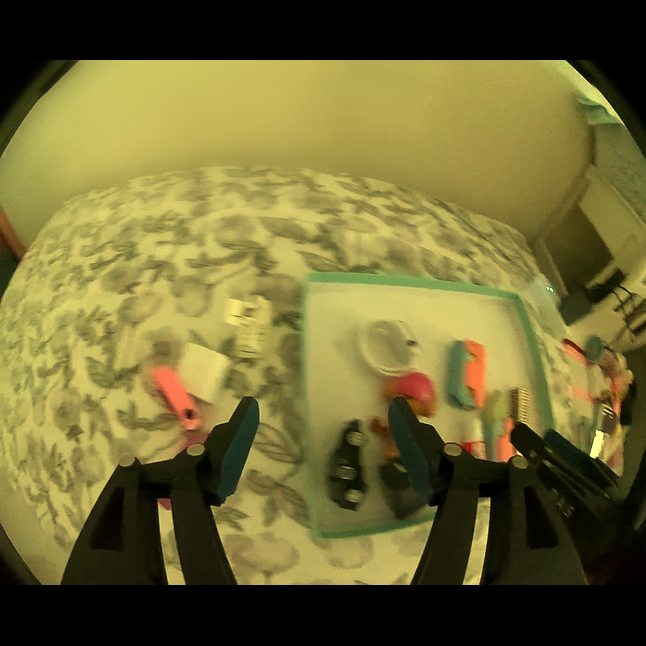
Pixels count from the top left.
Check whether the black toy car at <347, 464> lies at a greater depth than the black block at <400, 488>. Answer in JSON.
{"result": true}
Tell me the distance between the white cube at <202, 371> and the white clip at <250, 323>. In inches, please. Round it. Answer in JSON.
{"result_in": 2}
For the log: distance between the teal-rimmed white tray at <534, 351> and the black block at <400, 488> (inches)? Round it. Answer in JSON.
{"result_in": 10}
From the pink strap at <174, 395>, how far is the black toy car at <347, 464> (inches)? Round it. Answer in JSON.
{"result_in": 5}
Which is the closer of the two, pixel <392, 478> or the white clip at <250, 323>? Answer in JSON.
{"result": "pixel <392, 478>"}
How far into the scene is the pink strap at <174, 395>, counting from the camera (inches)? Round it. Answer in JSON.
{"result_in": 6}
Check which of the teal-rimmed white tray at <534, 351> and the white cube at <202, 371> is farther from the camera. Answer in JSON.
{"result": "teal-rimmed white tray"}
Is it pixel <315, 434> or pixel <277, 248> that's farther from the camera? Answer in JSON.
{"result": "pixel <277, 248>"}
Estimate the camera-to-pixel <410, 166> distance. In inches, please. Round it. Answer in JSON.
{"result_in": 15}
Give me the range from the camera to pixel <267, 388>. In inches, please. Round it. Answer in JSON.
{"result_in": 9}
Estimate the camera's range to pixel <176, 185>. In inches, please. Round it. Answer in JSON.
{"result_in": 13}
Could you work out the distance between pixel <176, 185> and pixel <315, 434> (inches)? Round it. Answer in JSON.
{"result_in": 19}
